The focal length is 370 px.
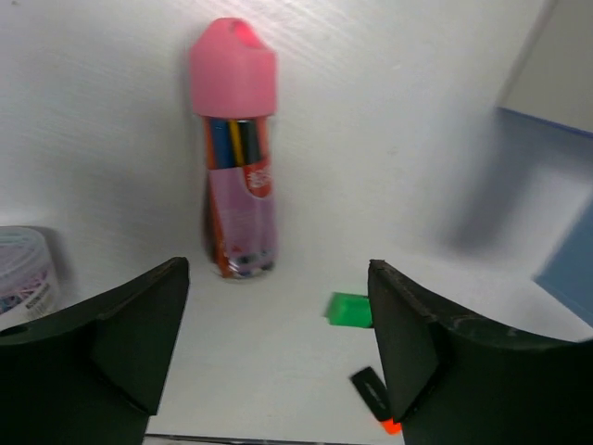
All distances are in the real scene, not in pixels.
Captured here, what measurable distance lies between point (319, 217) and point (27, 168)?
174mm

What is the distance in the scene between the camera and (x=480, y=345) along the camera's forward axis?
2.40 inches

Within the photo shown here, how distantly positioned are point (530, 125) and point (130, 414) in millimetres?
295

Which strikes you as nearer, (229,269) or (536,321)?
(229,269)

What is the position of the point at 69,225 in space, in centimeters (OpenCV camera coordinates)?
(-13.1, 0.0, 21.5)

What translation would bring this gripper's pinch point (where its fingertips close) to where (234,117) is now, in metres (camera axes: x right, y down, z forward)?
(-0.020, -0.067, 0.019)

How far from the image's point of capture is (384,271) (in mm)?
124

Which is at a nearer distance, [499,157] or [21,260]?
[21,260]

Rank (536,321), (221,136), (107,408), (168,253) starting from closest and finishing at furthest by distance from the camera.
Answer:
(107,408)
(221,136)
(168,253)
(536,321)

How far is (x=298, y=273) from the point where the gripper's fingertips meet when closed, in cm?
12.5

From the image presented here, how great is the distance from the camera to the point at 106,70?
7.14 inches

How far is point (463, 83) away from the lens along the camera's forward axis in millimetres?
230

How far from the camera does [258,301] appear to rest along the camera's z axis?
277 millimetres

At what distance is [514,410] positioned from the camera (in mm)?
54

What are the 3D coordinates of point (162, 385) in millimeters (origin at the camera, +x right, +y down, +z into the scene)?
(-42, 53, 120)

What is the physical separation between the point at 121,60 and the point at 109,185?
0.07 meters

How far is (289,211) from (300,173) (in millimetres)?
27

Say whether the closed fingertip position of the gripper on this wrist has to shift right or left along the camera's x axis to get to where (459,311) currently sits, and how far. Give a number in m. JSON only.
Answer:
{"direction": "right", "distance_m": 0.047}

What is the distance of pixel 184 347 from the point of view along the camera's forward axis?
0.28 meters

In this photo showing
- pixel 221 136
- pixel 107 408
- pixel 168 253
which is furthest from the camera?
pixel 168 253

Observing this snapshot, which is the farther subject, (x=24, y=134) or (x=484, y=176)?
(x=484, y=176)

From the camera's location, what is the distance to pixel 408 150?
244 millimetres

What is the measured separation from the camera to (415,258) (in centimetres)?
29.3

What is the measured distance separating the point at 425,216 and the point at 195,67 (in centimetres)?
19.4

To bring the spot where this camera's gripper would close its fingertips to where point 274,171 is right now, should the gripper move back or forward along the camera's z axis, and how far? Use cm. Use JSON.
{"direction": "forward", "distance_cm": 7.9}

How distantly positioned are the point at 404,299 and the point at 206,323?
20.8 centimetres

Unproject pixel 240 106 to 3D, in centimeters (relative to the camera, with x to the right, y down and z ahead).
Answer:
(-2.3, -5.5, 16.7)
